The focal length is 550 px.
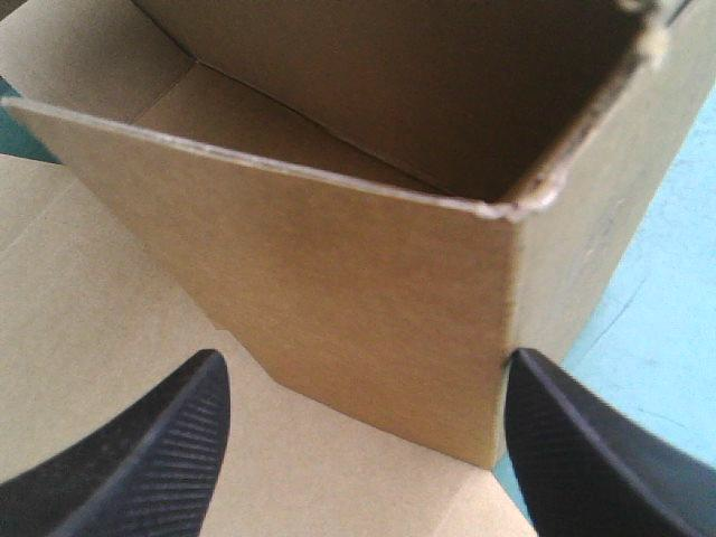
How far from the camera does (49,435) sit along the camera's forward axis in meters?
0.264

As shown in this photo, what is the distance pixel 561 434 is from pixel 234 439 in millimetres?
188

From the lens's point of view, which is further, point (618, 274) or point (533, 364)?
point (618, 274)

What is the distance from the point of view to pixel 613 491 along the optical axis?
0.074 meters

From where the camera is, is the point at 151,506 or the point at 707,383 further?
the point at 707,383

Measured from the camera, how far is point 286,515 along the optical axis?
0.231m

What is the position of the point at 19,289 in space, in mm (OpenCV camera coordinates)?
(-184, 25, 304)

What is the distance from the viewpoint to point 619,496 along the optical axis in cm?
7.3

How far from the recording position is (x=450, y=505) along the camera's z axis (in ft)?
0.732

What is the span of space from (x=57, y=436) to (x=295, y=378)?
0.418ft

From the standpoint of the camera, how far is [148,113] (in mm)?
336

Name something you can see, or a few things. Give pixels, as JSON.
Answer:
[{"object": "raised side wall", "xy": [336, 281]}]

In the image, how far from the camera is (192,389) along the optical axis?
9.9 centimetres

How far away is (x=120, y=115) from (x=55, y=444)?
191 mm

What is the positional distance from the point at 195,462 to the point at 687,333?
21.9cm

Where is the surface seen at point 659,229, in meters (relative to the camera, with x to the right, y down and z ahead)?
(0.142, -0.006, 0.261)

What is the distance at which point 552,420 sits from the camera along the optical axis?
0.096 meters

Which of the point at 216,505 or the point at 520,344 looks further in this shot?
the point at 216,505
